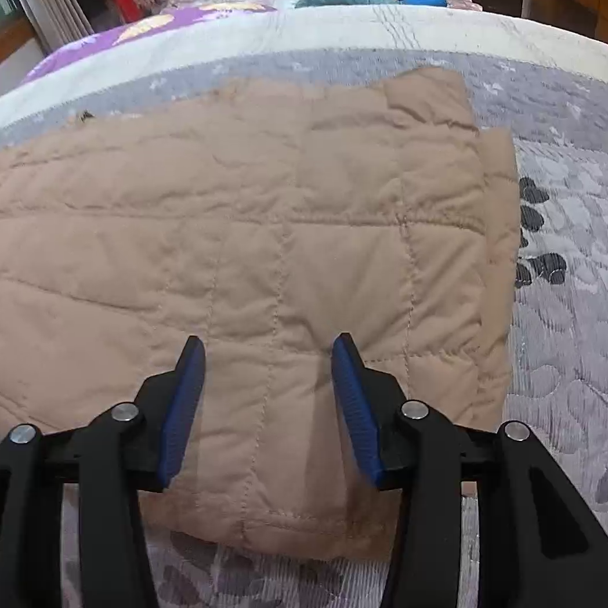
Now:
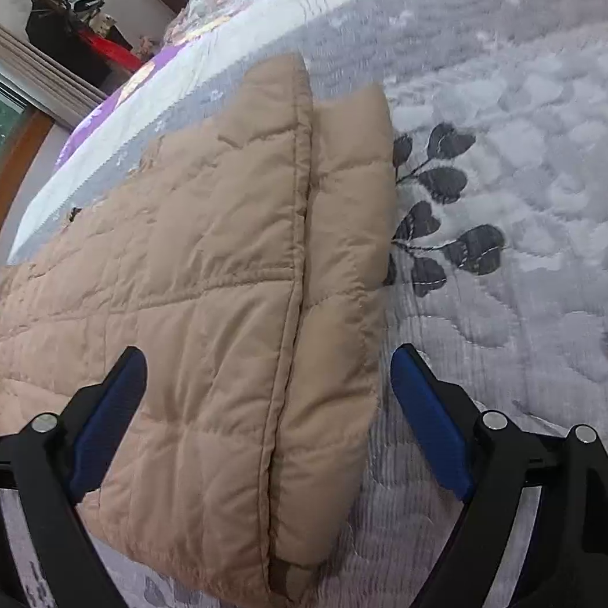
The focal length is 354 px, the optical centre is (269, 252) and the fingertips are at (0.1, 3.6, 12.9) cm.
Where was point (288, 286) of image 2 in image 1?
[483, 241]
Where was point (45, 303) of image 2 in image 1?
[57, 192]
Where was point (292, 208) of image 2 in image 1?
[484, 187]
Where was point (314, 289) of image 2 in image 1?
[492, 252]
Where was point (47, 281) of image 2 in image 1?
[55, 170]
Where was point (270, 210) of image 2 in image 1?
[472, 182]
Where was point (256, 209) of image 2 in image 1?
[462, 174]
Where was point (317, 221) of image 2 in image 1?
[490, 204]
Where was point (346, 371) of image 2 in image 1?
[508, 322]
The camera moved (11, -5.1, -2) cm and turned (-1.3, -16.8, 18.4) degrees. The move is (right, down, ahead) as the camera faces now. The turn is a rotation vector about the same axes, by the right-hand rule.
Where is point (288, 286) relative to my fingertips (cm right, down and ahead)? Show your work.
Same point in image 1: (483, 241)
Lens distortion: too large to triangulate
Estimated depth: about 12.1 cm
Right of the camera = (x - centre x) * depth / focal length = (288 - 269) * 12.1 / 354 = 0.6 cm
Down from the camera = (y - centre y) * depth / focal length = (286 - 252) * 12.1 / 354 = 1.2 cm
From the fingertips = (right, down, depth) - fingertips = (0.6, 1.2, 12.1) - (0.1, 3.6, 12.9) = (0.5, -2.4, -0.8) cm
Would the fingertips close on that exact spot? no
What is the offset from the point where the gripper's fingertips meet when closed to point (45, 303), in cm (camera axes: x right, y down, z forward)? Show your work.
Same point in image 1: (57, 192)
Lens distortion: too large to triangulate
Estimated depth: about 26.4 cm
Right of the camera: about -19.7 cm
Down from the camera: about 4.5 cm
From the fingertips = (right, down, depth) - fingertips = (-19.7, 4.5, 26.4) - (0.1, 3.6, 12.9) = (-19.8, 0.9, 13.5) cm
Would the fingertips close on that exact spot? no
